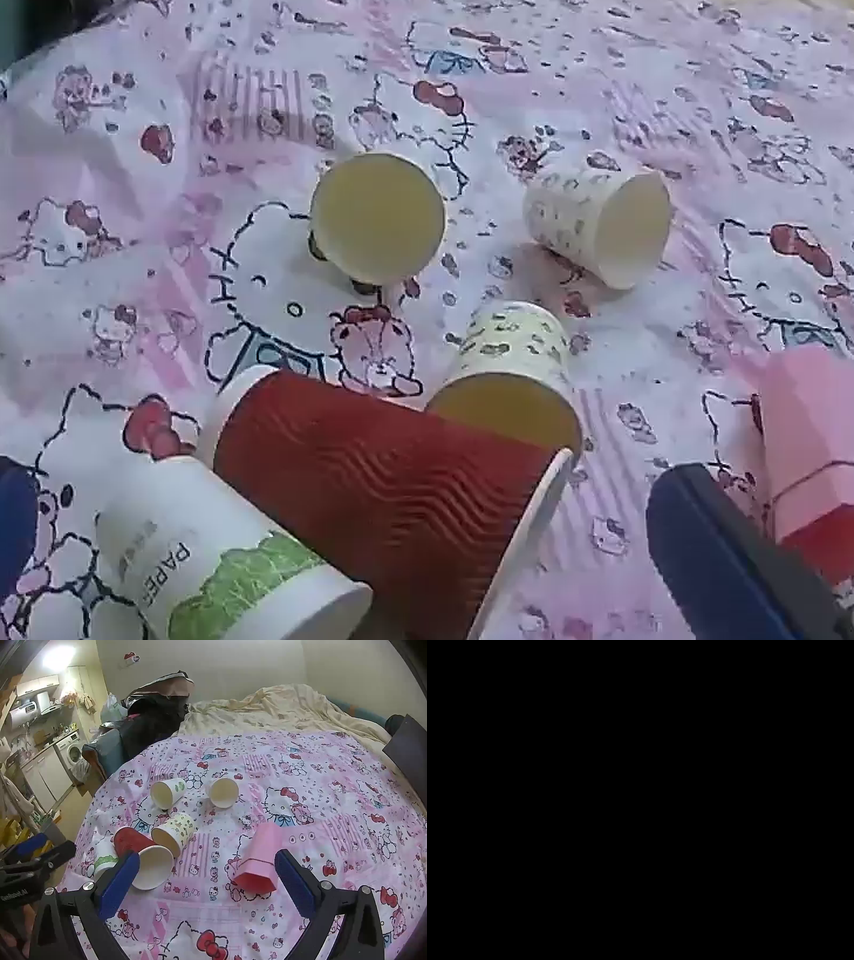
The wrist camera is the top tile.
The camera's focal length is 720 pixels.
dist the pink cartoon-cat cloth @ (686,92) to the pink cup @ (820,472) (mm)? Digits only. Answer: 426
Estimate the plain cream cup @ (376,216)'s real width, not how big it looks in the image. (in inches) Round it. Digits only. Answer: 3
